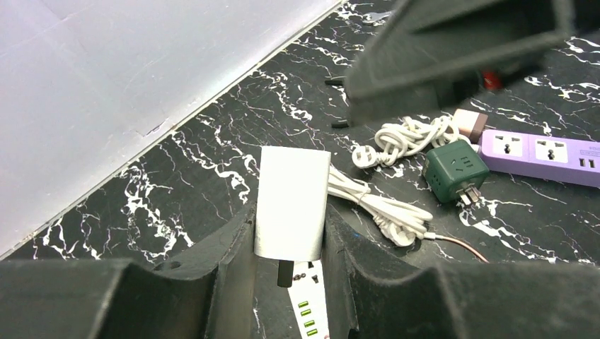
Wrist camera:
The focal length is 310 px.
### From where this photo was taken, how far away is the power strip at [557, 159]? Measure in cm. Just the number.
38.8

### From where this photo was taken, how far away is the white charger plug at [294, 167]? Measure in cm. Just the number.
11.0

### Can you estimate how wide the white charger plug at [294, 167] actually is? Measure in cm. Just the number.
2.6

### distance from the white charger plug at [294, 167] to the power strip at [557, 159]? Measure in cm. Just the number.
43.8

